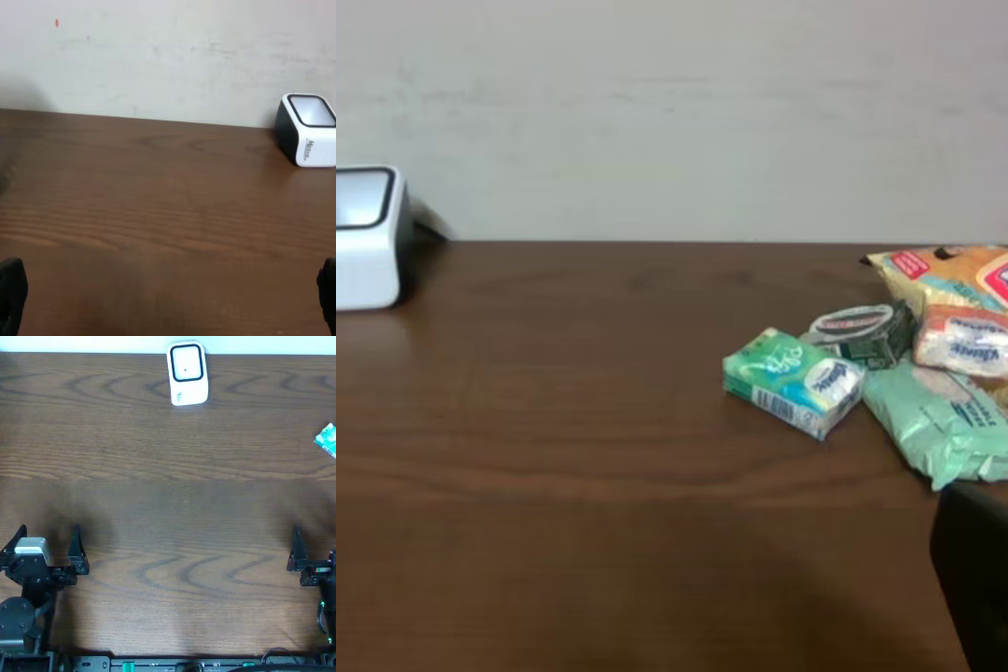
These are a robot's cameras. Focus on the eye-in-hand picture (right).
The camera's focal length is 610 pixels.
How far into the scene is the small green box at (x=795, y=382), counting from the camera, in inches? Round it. Around 14in
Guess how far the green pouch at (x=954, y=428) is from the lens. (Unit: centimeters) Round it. Around 32cm
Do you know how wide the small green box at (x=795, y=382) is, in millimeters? Around 51mm
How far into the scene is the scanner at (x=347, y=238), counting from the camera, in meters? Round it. Around 0.45m
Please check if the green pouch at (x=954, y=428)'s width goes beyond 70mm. Yes
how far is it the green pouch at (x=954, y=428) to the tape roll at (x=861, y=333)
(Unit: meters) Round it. Around 0.09m
